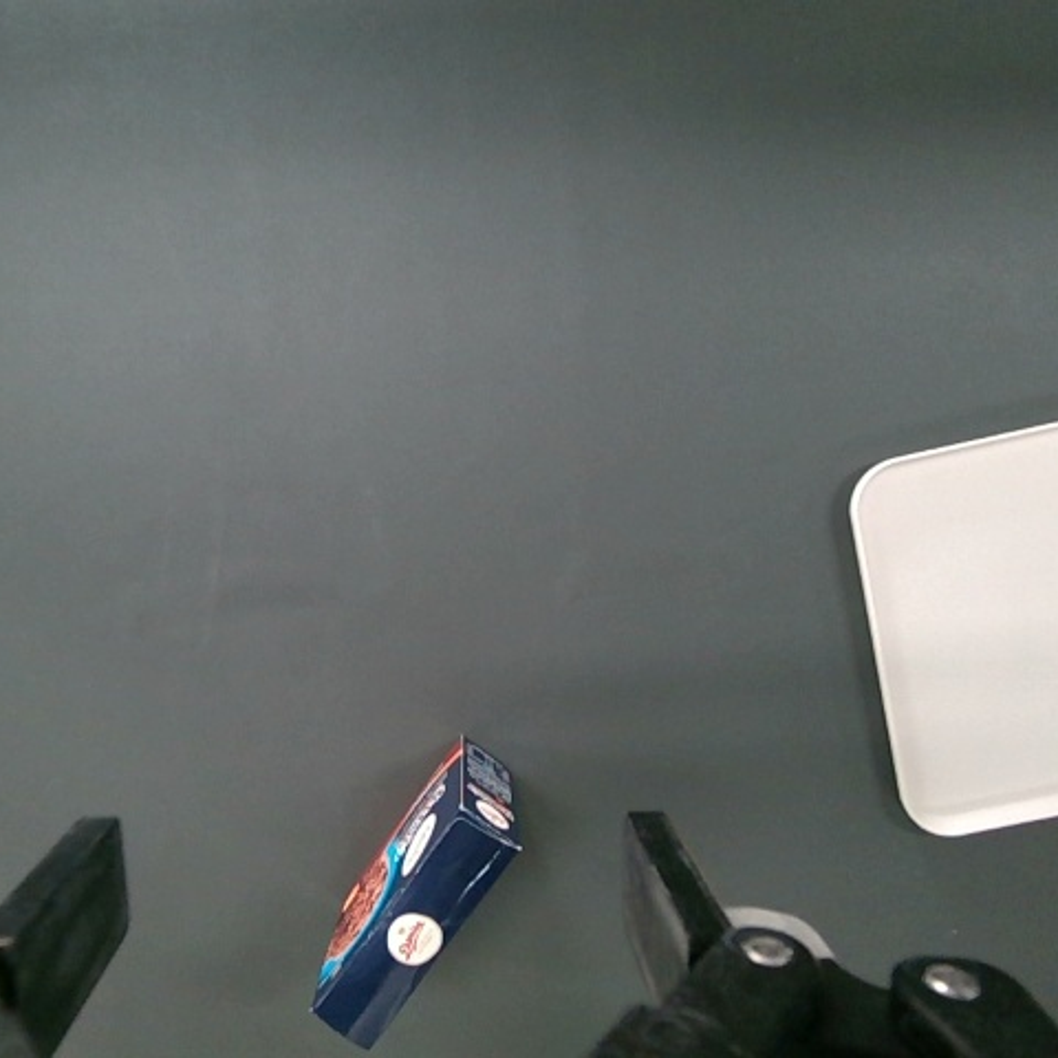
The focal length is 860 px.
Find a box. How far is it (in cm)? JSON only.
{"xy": [419, 926], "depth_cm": 47.7}
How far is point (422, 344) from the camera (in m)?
0.57
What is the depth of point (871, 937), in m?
0.61
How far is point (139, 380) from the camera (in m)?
0.58
